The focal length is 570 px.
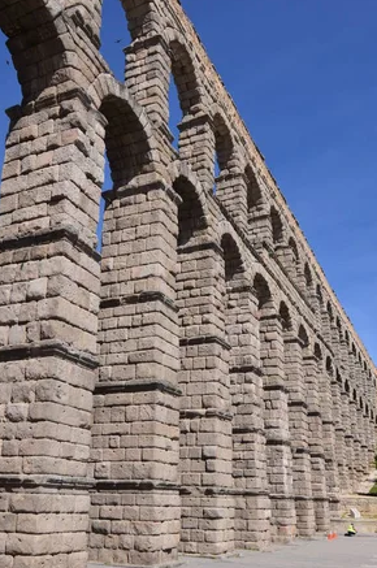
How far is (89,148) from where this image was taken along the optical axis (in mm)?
10185

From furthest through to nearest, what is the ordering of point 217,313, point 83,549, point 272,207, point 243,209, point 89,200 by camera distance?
point 272,207 → point 243,209 → point 217,313 → point 89,200 → point 83,549

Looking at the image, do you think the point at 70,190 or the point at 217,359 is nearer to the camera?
the point at 70,190

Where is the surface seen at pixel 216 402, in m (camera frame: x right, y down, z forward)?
(0.69, 2.90, 13.92)

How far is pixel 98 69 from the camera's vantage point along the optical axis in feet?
37.2

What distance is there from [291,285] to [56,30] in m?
17.2

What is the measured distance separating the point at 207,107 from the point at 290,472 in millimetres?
12635

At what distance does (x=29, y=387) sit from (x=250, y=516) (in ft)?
33.4

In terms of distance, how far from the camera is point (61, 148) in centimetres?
981

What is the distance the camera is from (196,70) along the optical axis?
58.0ft

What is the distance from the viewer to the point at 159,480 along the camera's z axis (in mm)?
10625

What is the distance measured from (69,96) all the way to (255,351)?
1032 centimetres

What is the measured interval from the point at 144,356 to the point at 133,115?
528 cm

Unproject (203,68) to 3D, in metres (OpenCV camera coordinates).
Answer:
(0.46, -6.68, 18.24)

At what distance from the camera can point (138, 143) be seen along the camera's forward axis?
13058 mm

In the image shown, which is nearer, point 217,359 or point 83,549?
point 83,549

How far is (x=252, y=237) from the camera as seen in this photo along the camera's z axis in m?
22.5

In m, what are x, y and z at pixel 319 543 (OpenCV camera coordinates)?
(4.62, 9.19, 19.84)

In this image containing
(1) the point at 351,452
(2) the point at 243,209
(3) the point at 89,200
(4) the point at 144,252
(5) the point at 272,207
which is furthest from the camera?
(1) the point at 351,452

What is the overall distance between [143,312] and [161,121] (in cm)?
474

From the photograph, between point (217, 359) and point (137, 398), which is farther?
point (217, 359)

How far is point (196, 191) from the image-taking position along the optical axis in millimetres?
15335

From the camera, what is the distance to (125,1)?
14.9m
